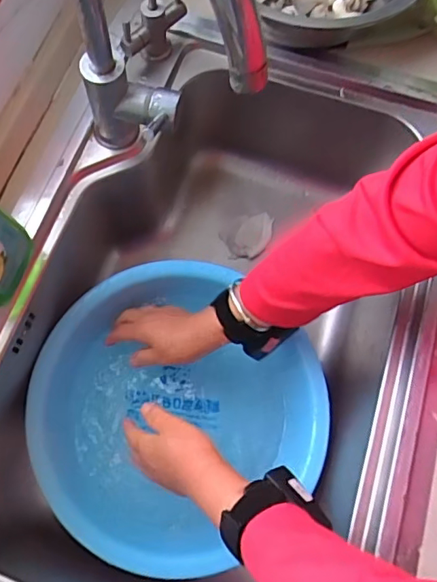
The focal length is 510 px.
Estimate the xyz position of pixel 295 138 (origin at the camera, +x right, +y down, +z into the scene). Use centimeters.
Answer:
(10.9, -22.0, 71.6)

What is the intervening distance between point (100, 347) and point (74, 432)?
106mm

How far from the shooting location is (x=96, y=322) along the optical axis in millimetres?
639

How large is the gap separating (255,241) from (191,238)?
0.094 m

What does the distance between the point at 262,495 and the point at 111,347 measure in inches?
11.52

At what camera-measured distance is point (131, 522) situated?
1.937 feet

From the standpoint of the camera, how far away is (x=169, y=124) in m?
0.507

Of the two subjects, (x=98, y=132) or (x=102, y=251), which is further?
(x=102, y=251)

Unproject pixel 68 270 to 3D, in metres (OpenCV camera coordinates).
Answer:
(-0.209, -0.029, 0.693)

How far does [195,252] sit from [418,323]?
12.60 inches

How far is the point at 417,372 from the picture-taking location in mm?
532

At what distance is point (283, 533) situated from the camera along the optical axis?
39.2 cm

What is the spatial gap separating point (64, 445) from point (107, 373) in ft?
0.323

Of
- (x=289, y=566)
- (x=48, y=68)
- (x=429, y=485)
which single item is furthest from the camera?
(x=48, y=68)

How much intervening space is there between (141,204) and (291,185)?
22.3cm

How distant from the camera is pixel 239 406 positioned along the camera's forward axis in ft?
2.208

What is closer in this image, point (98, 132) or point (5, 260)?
point (5, 260)

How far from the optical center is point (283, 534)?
0.392m

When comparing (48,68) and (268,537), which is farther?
(48,68)

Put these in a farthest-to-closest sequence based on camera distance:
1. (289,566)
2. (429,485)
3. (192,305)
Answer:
(192,305) > (429,485) > (289,566)

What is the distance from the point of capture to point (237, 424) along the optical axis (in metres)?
0.668

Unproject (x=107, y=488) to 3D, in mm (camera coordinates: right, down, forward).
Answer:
(-131, 228, 608)

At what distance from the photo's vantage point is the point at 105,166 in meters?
0.565
